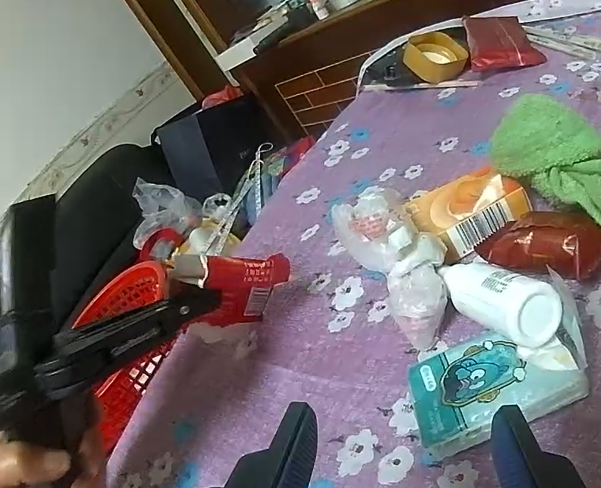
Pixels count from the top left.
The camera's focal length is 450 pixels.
Q1. Depth comparison between the surface at <558, 408> and the surface at <321, 98>: which is farther?
A1. the surface at <321, 98>

Q2. From the camera, how far is the surface at <181, 266>?
A2. 0.32 metres

Q3. In the actual world, the surface at <181, 266> is how far from the surface at <321, 98>?
A3. 1.00 metres

Q4. Which has more distance from the camera: the surface at <134, 179> or the surface at <459, 288>?
A4. the surface at <134, 179>

Q5. Let me know the depth of the surface at <281, 70>.
A5. 1.23 metres

Q6. Quick one: depth of the surface at <191, 153>?
A6. 1.28 metres

